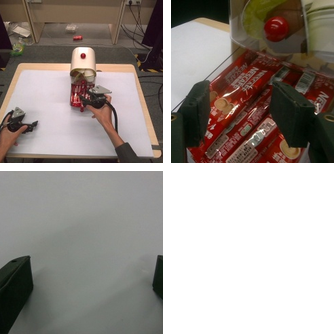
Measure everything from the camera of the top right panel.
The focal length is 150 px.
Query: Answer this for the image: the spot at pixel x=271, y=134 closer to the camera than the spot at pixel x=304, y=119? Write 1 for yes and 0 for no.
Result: 0
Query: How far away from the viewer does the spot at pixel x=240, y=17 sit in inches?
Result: 5.8
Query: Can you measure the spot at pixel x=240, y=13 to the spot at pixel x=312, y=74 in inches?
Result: 4.0
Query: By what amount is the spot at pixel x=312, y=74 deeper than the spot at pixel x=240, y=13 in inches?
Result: 1.1
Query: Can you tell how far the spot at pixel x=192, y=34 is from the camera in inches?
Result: 15.8
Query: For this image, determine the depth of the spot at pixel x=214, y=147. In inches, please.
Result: 5.0
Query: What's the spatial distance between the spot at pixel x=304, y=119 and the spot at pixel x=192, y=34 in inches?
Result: 16.1
